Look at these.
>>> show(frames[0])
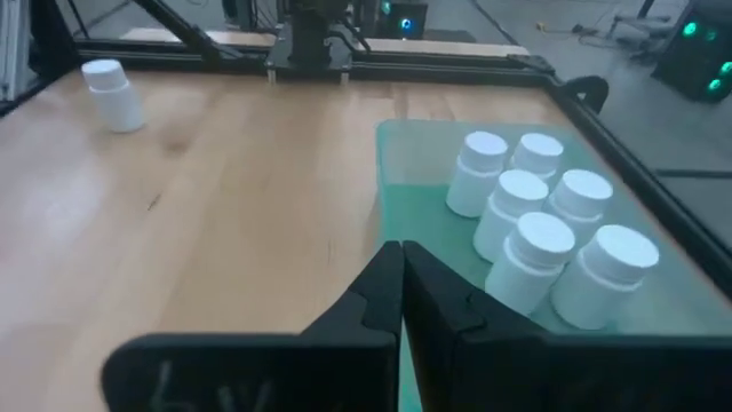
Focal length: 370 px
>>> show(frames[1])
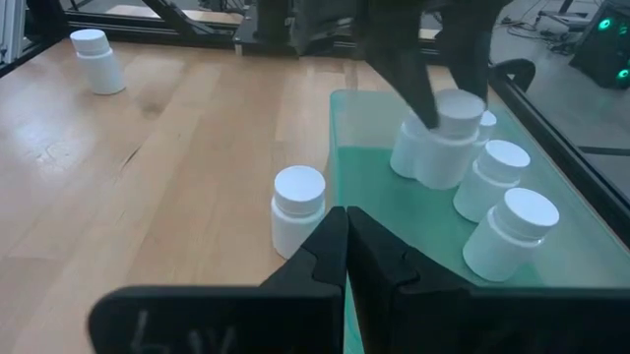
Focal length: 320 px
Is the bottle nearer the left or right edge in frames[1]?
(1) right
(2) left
(1)
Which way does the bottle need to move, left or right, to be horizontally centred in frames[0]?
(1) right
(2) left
(2)
